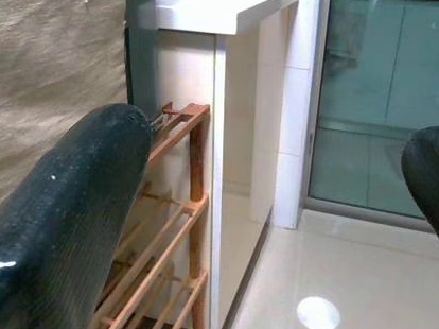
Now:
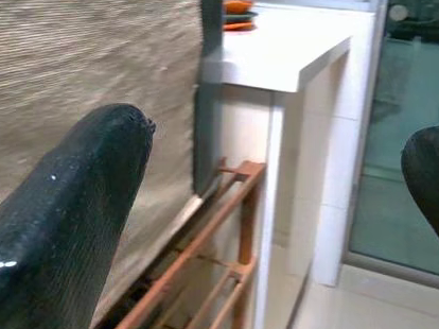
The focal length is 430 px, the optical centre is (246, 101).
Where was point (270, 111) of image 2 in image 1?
[214, 55]
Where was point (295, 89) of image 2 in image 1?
[234, 32]
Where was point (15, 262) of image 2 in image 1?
on the gripper
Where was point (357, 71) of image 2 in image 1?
[308, 23]
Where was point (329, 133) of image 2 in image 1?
[283, 84]
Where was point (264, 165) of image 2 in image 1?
[209, 106]
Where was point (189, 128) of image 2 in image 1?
[121, 63]
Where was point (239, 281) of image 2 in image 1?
[191, 216]
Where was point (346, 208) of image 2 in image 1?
[302, 155]
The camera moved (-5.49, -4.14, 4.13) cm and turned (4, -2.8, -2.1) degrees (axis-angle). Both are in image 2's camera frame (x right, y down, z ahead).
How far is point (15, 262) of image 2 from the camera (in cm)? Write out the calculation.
In image 1: it moves with the camera, so can't triangulate
Estimated depth ≈ 5.5 cm
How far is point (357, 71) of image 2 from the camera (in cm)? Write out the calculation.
In image 1: (308, 23)
Lens distortion: small
Corrected for the turn = (308, 23) rotated by (-4, 2.8, 2.1) degrees = (331, 56)
Disparity in x = 331 − 357 = -26 px
Pixels from centre = 331 − 246 = 85 px
Depth = (focal length × move right − pixels from centre × move ahead) / disparity = (430 × (-5.49) − 85 × 4.13) / (-26) = (-2360.7 − 351.05) / (-26) = -2711.75 / (-26) = 104.3 cm
